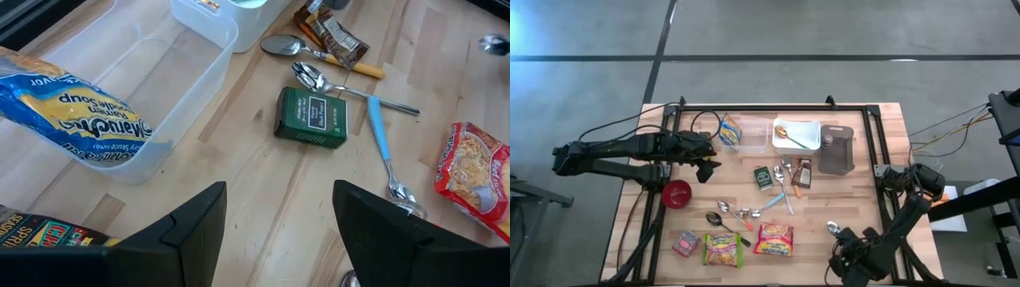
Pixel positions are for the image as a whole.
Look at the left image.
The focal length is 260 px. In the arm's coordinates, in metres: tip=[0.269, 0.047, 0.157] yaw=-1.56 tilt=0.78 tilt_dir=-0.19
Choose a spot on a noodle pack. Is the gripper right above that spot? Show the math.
Noodle pack: at (75, 120)
Going straight down, the gripper lands at: (235, 231)
Gap right in the image ~ -0.130 m
Gap up in the image ~ 0.065 m
Image right, in the arm's axes = (cos(yaw), sin(yaw)) = (cos(-1.56), sin(-1.56)) = (0.011, -1.000)
Image up, in the arm's axes = (-sin(yaw), cos(yaw)) = (1.000, 0.011)
Move = gap right * image right + gap up * image up = -0.130 * (0.011, -1.000) + 0.065 * (1.000, 0.011) = (0.064, 0.131) m
Goal = tip + move = (0.269, 0.047) + (0.064, 0.131) = (0.333, 0.178) m
Distance to move = sqrt(0.064**2 + 0.131**2) = 0.146 m
Lined up (within 0.02 m)? 0.146 >= 0.02, so no
